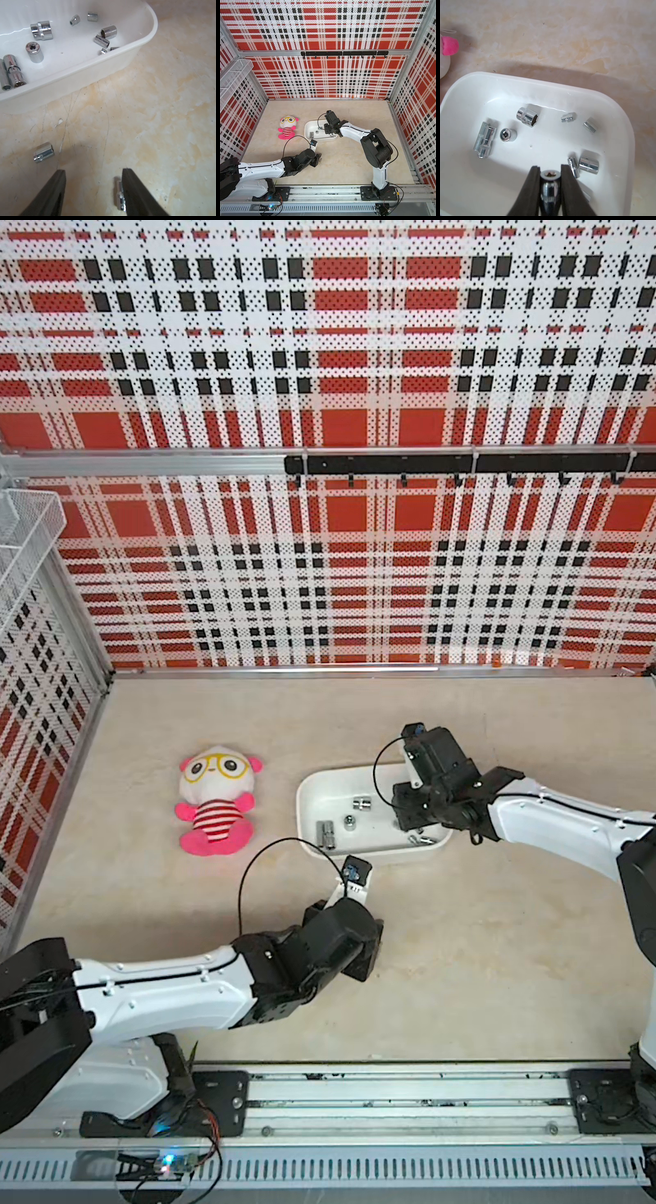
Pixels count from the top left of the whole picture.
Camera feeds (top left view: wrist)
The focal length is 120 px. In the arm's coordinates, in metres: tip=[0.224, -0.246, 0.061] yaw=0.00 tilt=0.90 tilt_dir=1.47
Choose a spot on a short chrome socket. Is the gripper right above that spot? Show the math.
Short chrome socket: pixel (43, 152)
Where the gripper would land: (88, 171)
Error right in the image ≈ -0.051 m
Error up in the image ≈ 0.019 m
Image right, in the arm's axes = (cos(yaw), sin(yaw)) = (cos(0.00), sin(0.00)) = (1.000, 0.000)
Image up, in the arm's axes = (-sin(yaw), cos(yaw)) = (0.000, 1.000)
Move = error right × image right + error up × image up = -0.051 × (1.000, 0.000) + 0.019 × (0.000, 1.000) = (-0.051, 0.019) m
Target = tip + move = (0.224, -0.246) + (-0.051, 0.019) = (0.173, -0.227) m
Distance to move = √((-0.051)² + 0.019²) = 0.054 m
Lined up (within 0.02 m)? 0.054 ≥ 0.02, so no
